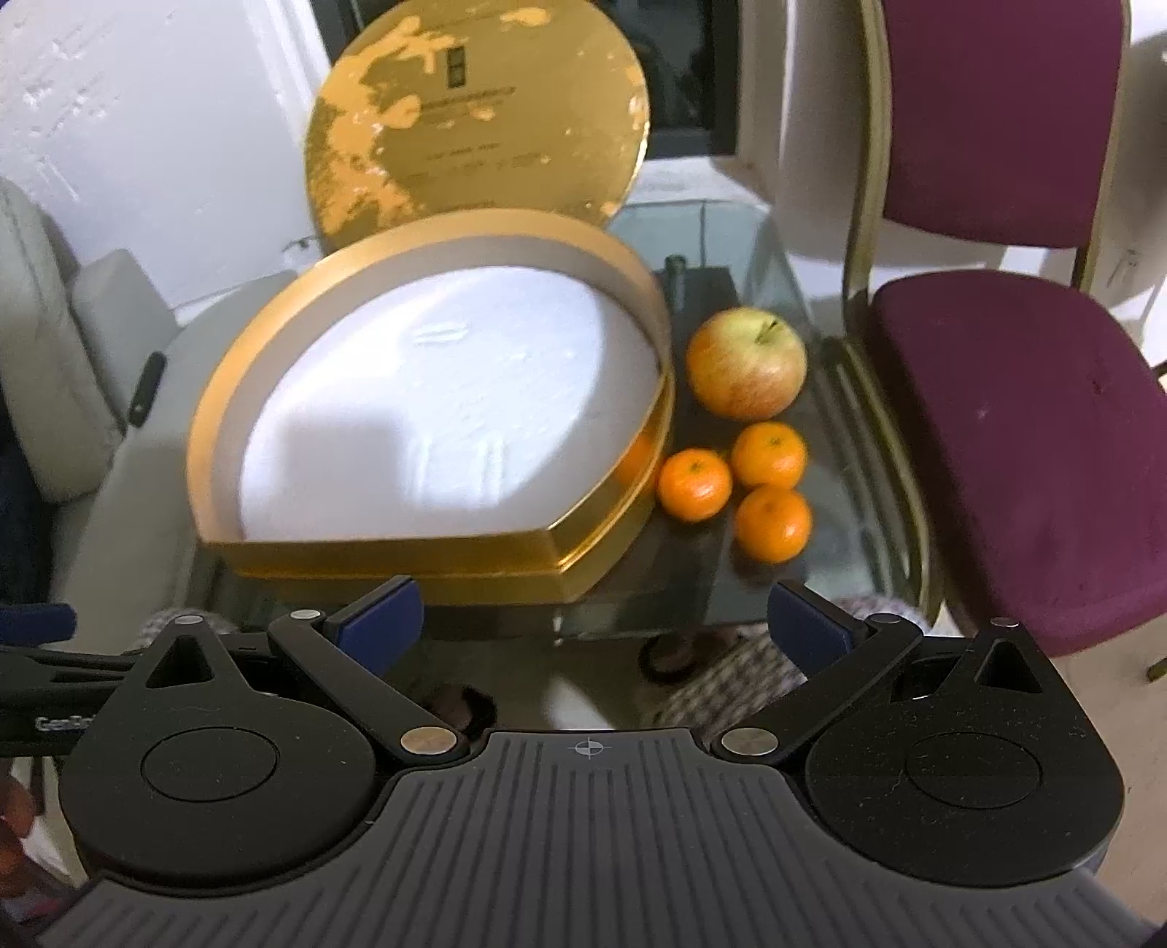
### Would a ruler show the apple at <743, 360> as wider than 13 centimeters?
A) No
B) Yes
A

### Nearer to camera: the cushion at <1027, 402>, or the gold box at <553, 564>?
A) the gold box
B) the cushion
A

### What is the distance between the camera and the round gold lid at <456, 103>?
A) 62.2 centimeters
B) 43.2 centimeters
B

